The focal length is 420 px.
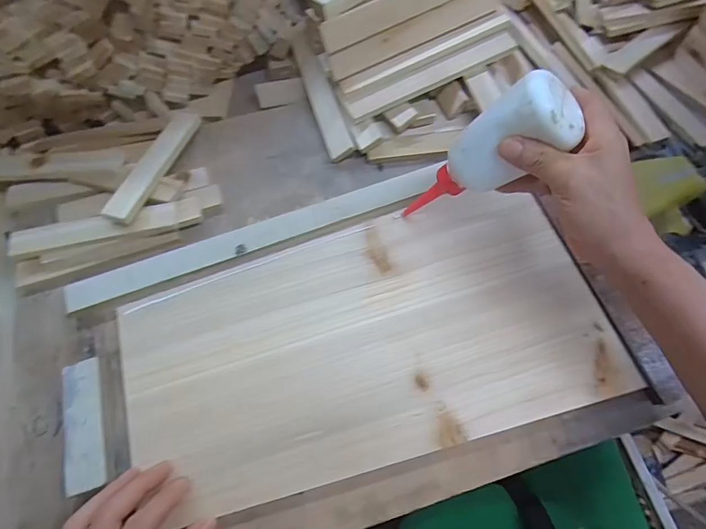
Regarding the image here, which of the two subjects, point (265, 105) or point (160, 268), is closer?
point (160, 268)

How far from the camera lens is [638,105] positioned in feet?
1.62

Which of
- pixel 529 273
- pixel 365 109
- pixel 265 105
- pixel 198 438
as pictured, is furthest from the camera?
pixel 265 105

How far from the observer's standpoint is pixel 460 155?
1.144 feet

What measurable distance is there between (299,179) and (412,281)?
0.18 metres

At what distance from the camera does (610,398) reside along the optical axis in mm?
364

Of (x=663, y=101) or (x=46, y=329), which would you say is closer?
(x=46, y=329)

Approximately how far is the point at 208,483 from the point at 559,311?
0.34m

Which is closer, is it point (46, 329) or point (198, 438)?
point (198, 438)

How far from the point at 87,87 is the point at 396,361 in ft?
1.44

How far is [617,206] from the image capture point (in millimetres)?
287

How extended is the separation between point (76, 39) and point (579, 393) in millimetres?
579

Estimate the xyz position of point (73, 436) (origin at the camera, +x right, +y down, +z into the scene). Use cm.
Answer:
(-22.8, 14.0, 34.6)

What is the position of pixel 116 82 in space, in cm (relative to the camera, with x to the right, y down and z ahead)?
(-26.3, -20.3, 47.3)

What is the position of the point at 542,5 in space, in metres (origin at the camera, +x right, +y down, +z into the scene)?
(0.233, -0.320, 0.523)

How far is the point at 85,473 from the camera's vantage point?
0.34 metres

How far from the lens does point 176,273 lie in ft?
1.34

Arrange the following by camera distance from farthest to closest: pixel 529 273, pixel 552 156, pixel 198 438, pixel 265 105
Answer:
pixel 265 105
pixel 529 273
pixel 198 438
pixel 552 156

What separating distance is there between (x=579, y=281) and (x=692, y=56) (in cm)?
34.5

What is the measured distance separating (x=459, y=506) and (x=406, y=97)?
1.431ft

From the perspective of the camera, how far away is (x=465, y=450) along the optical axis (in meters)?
0.35

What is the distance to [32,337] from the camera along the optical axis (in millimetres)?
402

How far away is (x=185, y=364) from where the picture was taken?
14.57 inches
